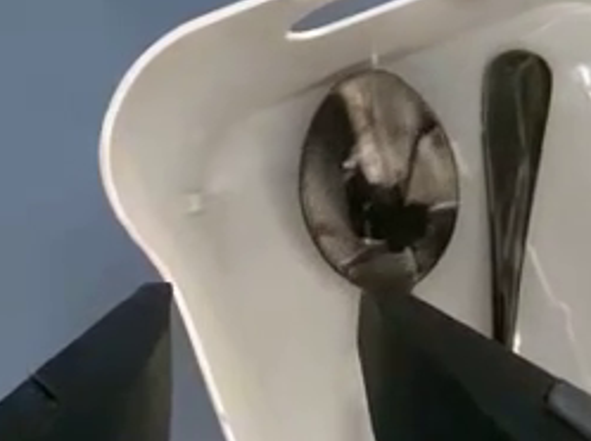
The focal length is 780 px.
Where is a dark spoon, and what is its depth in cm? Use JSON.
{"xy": [380, 197], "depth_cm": 18.6}
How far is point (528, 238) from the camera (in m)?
0.198
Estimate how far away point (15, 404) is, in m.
0.071
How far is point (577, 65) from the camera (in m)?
0.197
